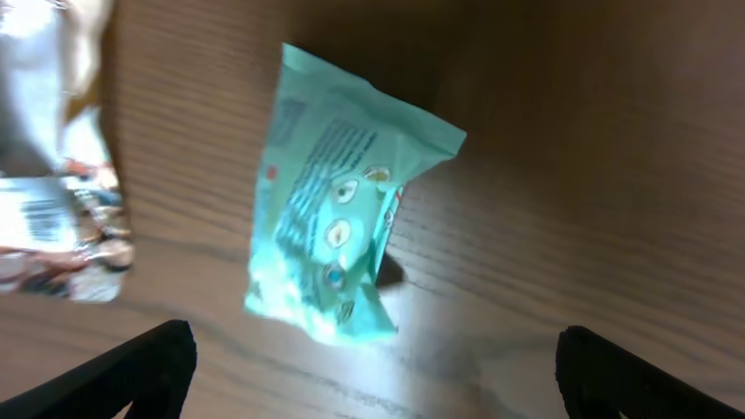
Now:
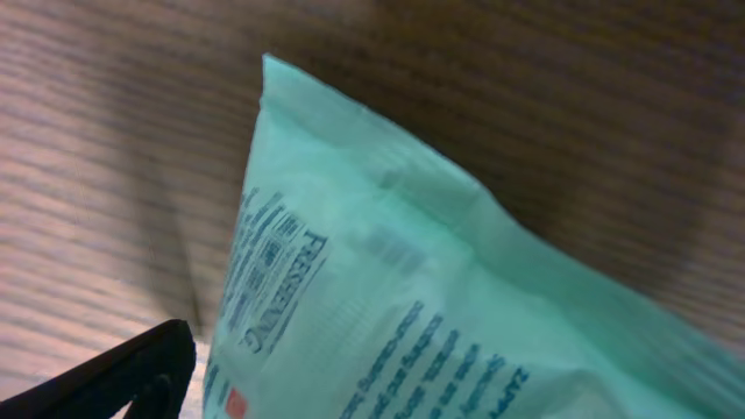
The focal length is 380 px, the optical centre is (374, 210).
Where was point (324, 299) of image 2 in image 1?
[306, 126]
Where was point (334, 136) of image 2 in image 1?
[314, 77]
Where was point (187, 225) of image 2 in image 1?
[246, 137]
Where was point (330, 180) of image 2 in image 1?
[311, 91]
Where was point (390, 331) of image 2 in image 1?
[330, 131]
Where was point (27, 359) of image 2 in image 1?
[154, 227]
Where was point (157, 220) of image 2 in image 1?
[231, 135]
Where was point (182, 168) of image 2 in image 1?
[245, 106]
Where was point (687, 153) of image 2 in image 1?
[483, 83]
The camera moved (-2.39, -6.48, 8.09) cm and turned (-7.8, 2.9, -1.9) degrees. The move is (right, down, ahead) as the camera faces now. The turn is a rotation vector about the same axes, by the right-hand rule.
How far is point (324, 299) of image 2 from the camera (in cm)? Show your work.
In image 1: (306, 126)
Lens distortion: small
With the camera's turn undone = (306, 126) rotated by (7.8, -2.9, 1.9) degrees = (287, 66)
Parallax in y = 66 - 299 = -233 px
Pixels from centre = 66 - 210 = -144 px
Depth = (focal length × move down - pixels from centre × move ahead) / parallax = (380 × (-6.48) - (-144) × 8.09) / (-233) = (-2462.4 - (-1164.96)) / (-233) = -1297.44 / (-233) = 5.6 cm
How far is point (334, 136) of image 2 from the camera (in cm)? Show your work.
In image 1: (314, 77)
Lens distortion: small
With the camera's turn undone = (314, 77) rotated by (7.8, -2.9, 1.9) degrees = (295, 12)
Parallax in y = 12 - 136 = -124 px
Pixels from centre = 12 - 210 = -198 px
Depth = (focal length × move down - pixels from centre × move ahead) / parallax = (380 × (-6.48) - (-198) × 8.09) / (-124) = (-2462.4 - (-1601.82)) / (-124) = -860.58 / (-124) = 6.9 cm
